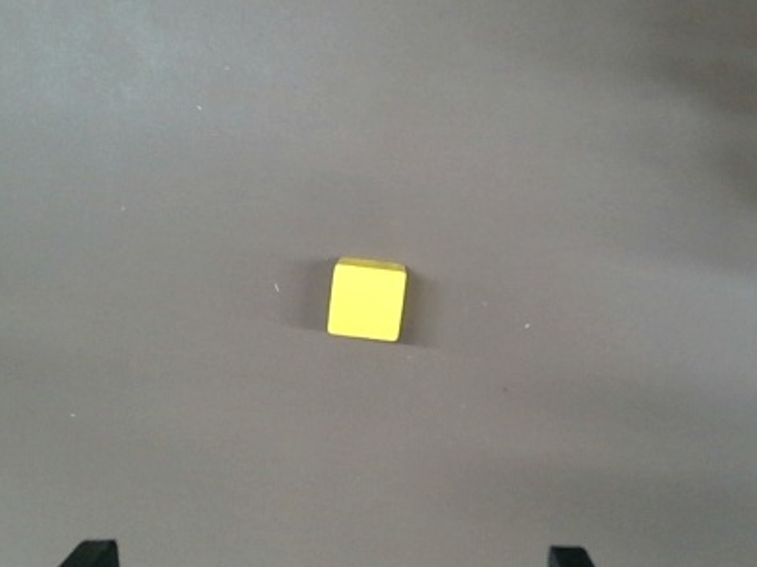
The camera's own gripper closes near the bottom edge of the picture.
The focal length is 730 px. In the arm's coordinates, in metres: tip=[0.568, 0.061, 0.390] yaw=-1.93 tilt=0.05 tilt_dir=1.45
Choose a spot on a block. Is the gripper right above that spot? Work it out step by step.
Block: pixel (368, 300)
Where the gripper would land: (390, 321)
Offset right in the picture ≈ -0.016 m
Offset up in the picture ≈ 0.015 m
Picture right, in the arm's axes = (cos(yaw), sin(yaw)) = (cos(-1.93), sin(-1.93)) = (-0.352, -0.936)
Picture up, in the arm's axes = (-sin(yaw), cos(yaw)) = (0.936, -0.352)
Move = offset right × picture right + offset up × picture up = -0.016 × (-0.352, -0.936) + 0.015 × (0.936, -0.352) = (0.020, 0.010) m
New position = tip + move = (0.568, 0.061) + (0.020, 0.010) = (0.588, 0.071) m
Length of the move = √(0.020² + 0.010²) = 0.022 m
Lined up (within 0.02 m)? 0.022 ≥ 0.02, so no
